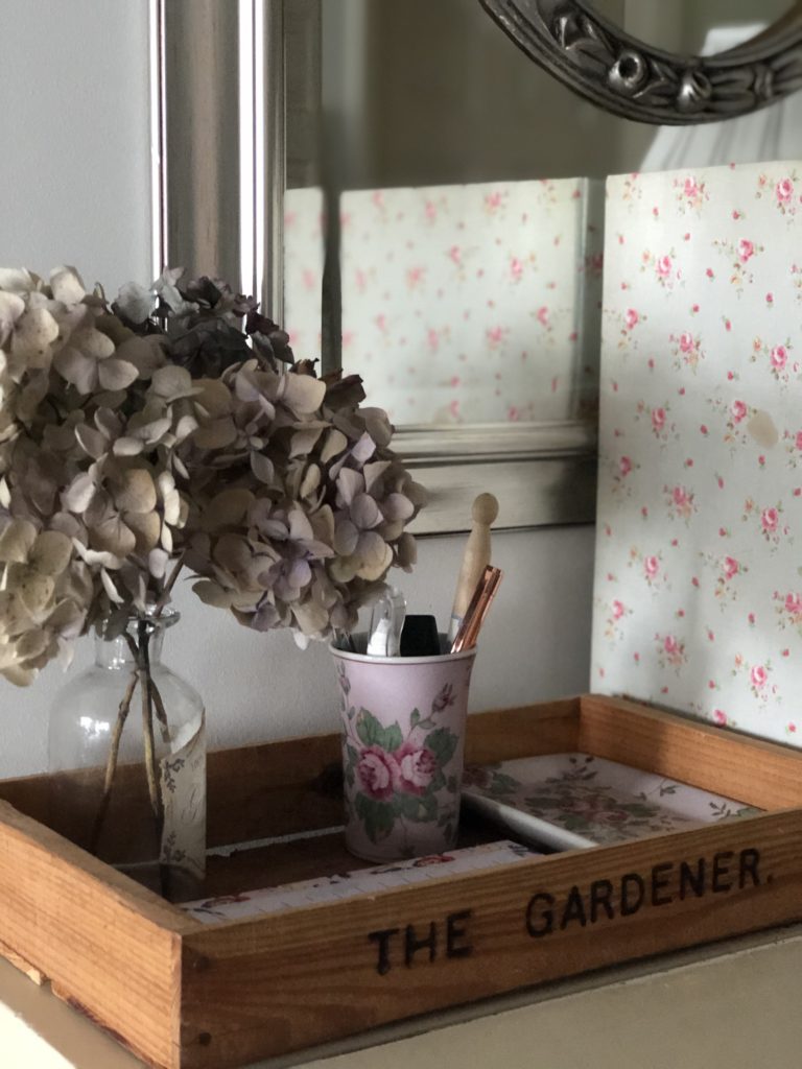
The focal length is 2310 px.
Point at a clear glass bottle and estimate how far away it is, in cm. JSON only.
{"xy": [134, 761], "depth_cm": 110.4}
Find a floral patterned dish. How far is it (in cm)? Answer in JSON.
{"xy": [588, 801], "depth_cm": 127.6}
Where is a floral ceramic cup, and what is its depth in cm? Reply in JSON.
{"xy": [402, 752], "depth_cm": 119.1}
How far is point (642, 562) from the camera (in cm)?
137.2
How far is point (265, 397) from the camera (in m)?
1.043
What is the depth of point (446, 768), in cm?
119.9
